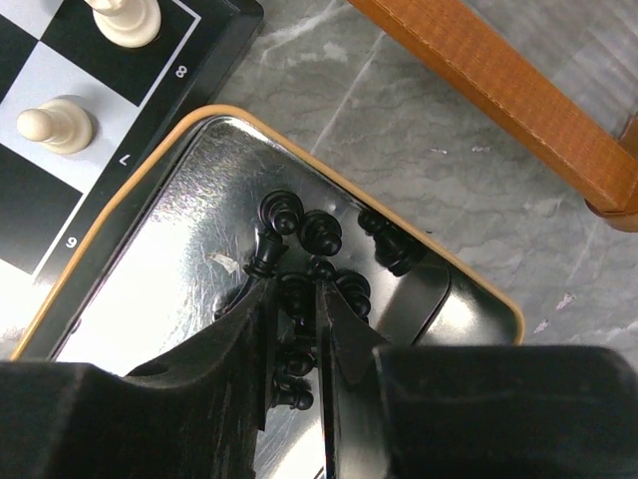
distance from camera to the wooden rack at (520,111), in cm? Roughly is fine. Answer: Roughly 14 centimeters from the viewpoint.
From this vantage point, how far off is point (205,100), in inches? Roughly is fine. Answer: Somewhere near 5 inches.
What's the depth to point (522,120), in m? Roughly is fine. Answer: 0.14 meters or so.
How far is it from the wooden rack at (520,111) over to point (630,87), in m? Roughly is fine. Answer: 0.07 meters
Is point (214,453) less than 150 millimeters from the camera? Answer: Yes.
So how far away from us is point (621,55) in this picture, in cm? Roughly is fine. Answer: Around 17 centimeters.
